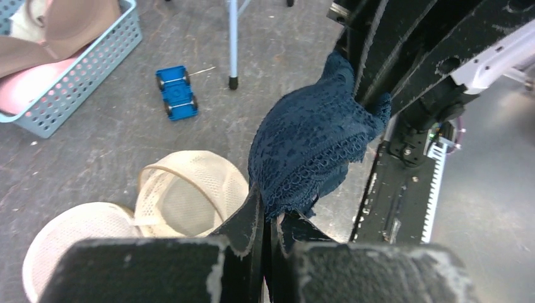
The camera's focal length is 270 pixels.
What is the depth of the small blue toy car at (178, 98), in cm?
49.4
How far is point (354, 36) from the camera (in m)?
0.158
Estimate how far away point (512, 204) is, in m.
0.531
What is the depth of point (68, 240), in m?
0.401
